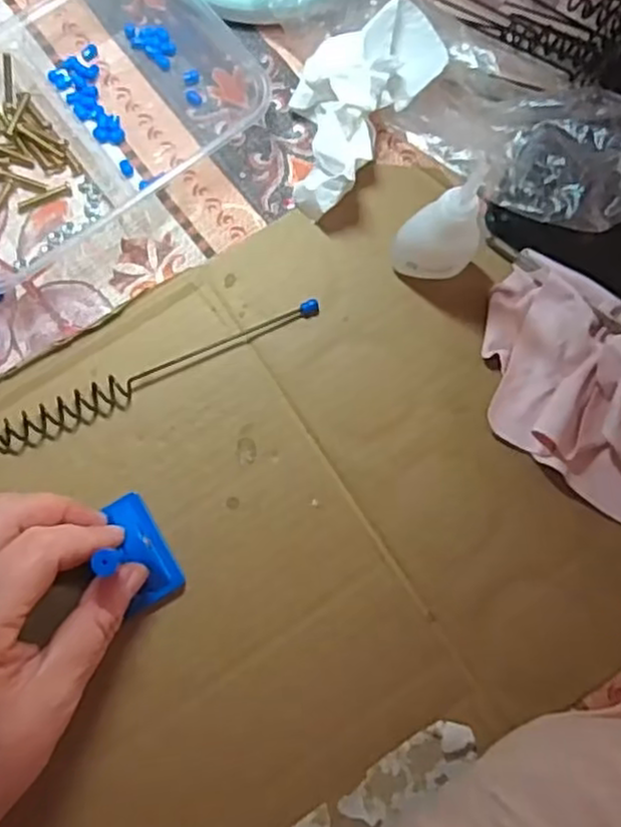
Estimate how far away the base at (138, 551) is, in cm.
28.5
